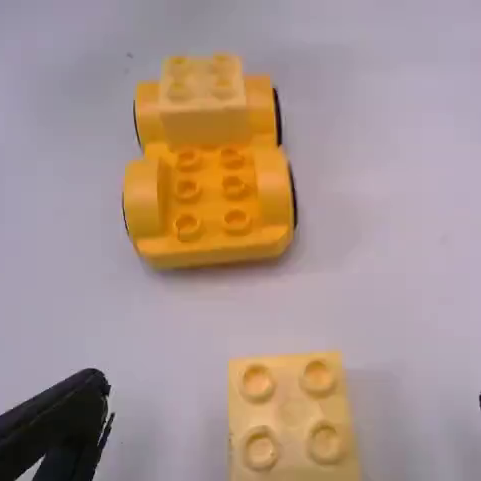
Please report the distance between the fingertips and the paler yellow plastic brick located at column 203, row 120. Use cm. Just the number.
10.8
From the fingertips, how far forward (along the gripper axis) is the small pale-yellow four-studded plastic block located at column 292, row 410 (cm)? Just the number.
0.6
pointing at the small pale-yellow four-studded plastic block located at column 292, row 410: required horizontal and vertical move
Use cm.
left 0.1 and down 1.4
